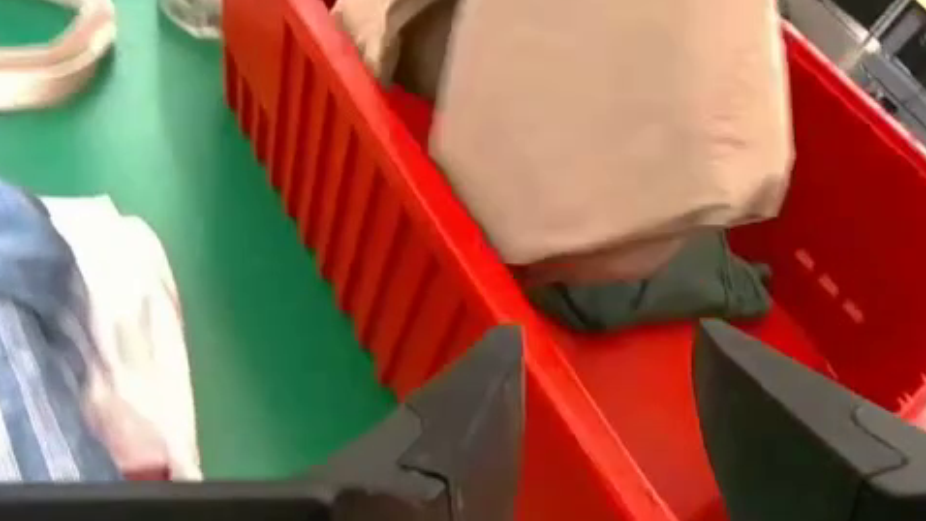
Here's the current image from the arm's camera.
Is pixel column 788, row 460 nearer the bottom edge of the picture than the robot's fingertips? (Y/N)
Y
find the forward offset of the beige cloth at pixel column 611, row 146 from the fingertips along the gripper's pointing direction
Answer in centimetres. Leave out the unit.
17.4
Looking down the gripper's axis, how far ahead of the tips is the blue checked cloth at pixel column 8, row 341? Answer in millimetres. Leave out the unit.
136
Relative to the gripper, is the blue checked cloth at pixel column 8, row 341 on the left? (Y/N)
Y
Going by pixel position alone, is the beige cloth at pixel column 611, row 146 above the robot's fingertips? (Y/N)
Y
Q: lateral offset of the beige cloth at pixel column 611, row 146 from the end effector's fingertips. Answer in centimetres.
right 2.1
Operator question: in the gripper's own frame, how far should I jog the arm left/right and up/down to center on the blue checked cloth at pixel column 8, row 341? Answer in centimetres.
left 23.4; down 7.1
